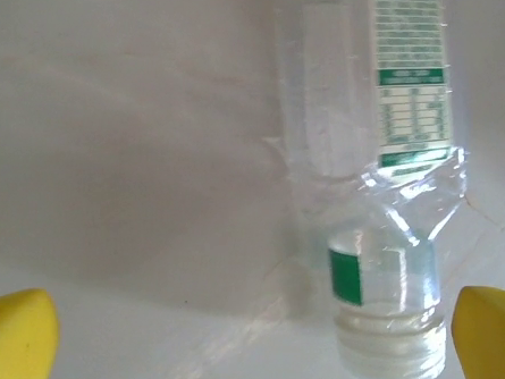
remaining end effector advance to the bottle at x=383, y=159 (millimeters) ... 54
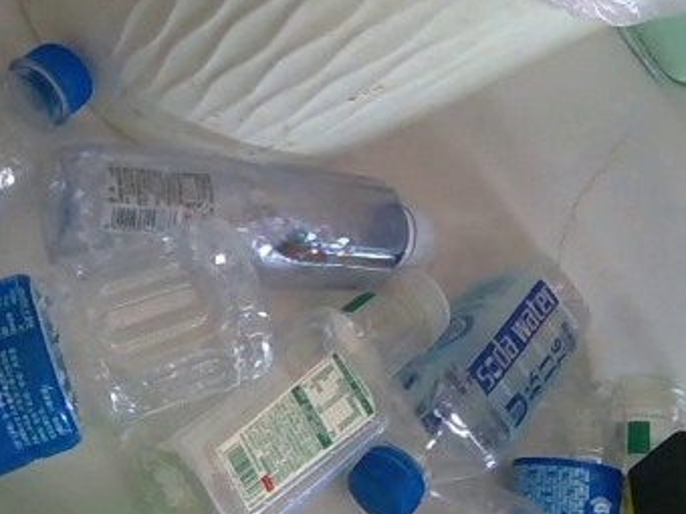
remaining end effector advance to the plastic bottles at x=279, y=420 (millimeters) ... 165
